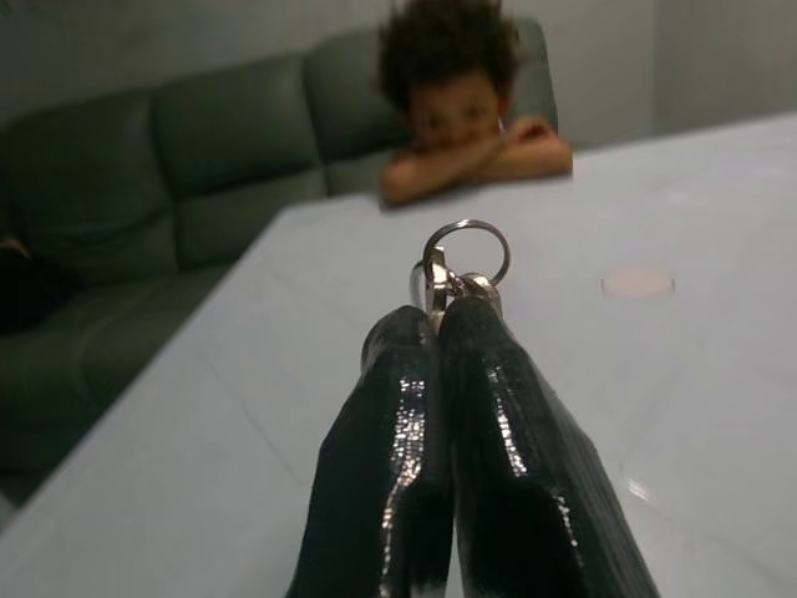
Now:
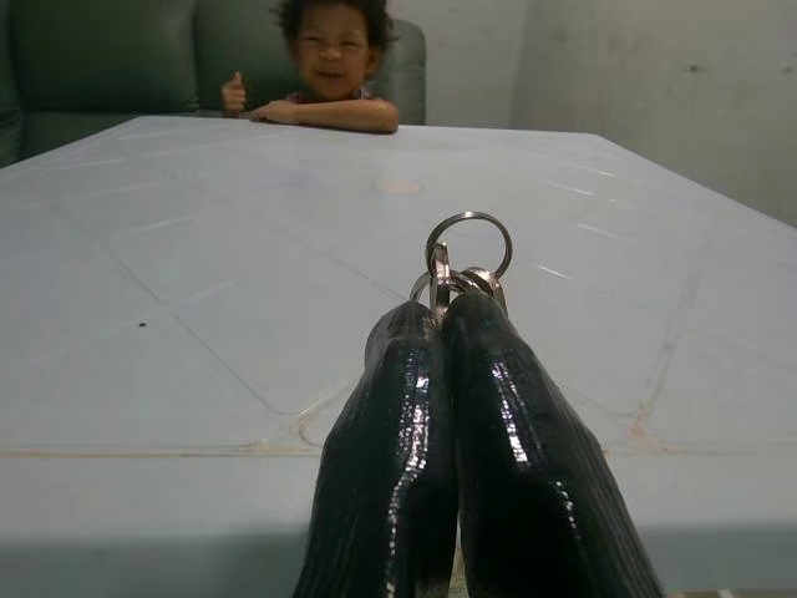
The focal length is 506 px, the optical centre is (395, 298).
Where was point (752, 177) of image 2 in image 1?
out of view
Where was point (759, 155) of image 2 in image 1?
out of view
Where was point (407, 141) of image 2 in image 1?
[593, 183]
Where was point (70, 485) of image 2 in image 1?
out of view
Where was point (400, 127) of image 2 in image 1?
[574, 163]
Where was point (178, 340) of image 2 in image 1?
out of view
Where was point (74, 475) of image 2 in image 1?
out of view
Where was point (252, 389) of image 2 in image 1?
out of view
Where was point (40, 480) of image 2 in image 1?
out of view
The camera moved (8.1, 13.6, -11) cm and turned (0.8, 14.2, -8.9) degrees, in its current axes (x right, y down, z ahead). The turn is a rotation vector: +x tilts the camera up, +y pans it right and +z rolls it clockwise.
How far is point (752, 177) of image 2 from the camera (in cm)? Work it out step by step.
Same point in image 1: out of view, so can't triangulate
Depth ≈ 80.2 cm
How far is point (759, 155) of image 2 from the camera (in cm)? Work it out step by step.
Same point in image 1: out of view, so can't triangulate
Depth ≈ 79.3 cm
